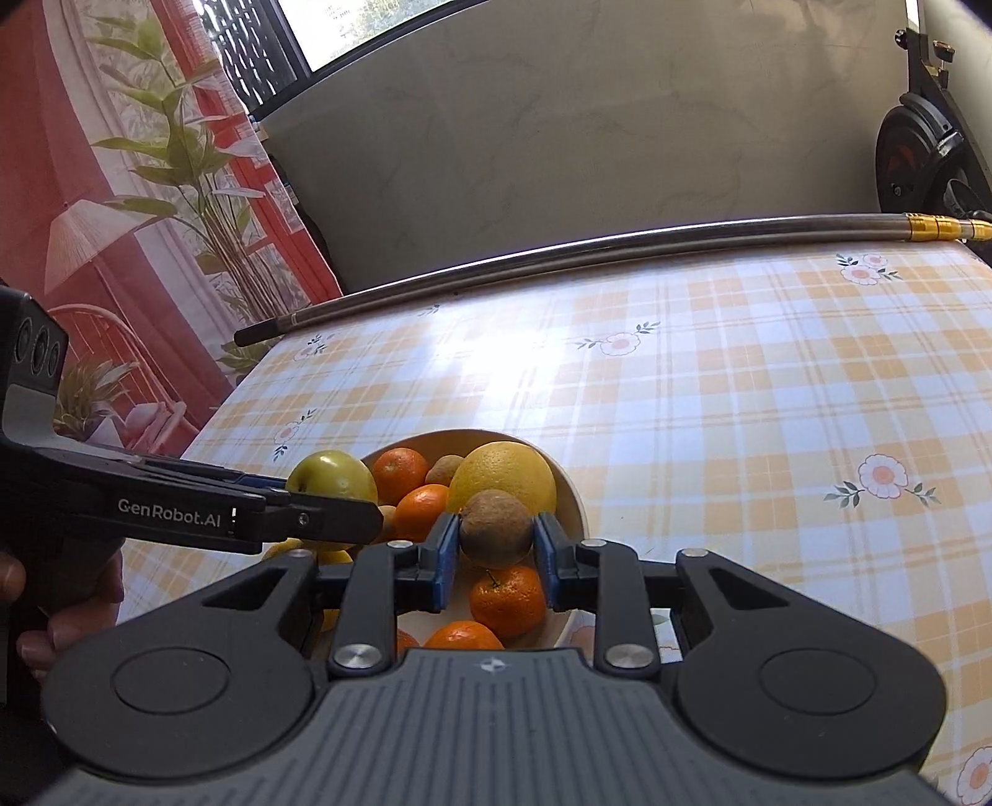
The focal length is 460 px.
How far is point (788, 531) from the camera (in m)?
0.19
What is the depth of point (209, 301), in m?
0.83
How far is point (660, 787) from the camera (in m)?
0.03
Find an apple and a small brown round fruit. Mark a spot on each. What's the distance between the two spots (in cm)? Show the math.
Apple: at (325, 471), depth ≈ 19.9 cm
Small brown round fruit: at (494, 538), depth ≈ 13.3 cm
Difference across the image ≈ 7.6 cm
Depth difference = 19.9 - 13.3 = 6.6 cm
Distance = √(difference across the image² + depth difference²) = √(7.6² + 6.6²) = 10.1 cm
